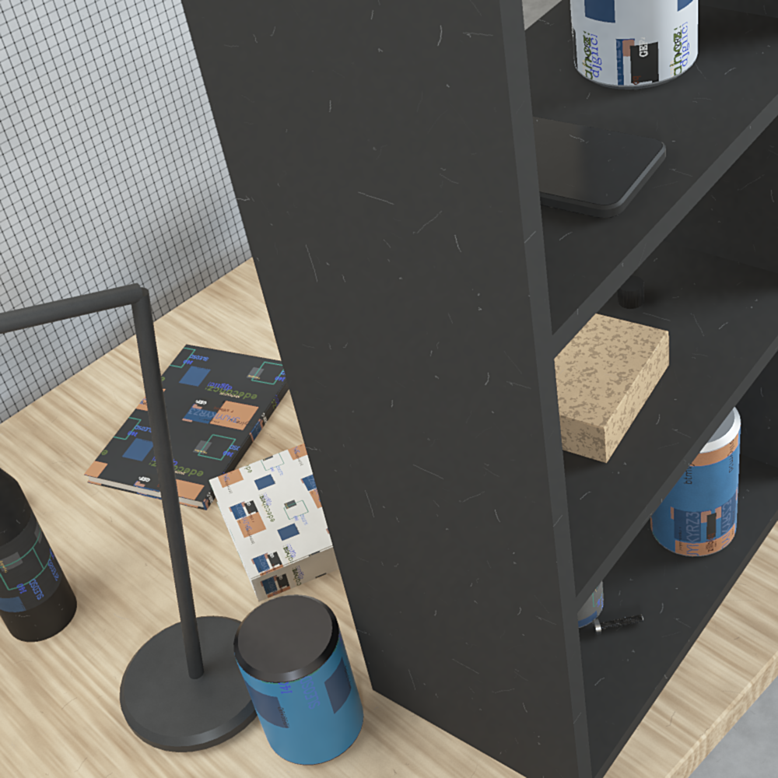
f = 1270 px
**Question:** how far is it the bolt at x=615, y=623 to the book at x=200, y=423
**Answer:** 45.3 centimeters.

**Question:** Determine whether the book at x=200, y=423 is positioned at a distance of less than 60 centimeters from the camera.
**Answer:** No.

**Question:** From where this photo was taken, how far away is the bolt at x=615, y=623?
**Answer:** 94.5 centimeters.

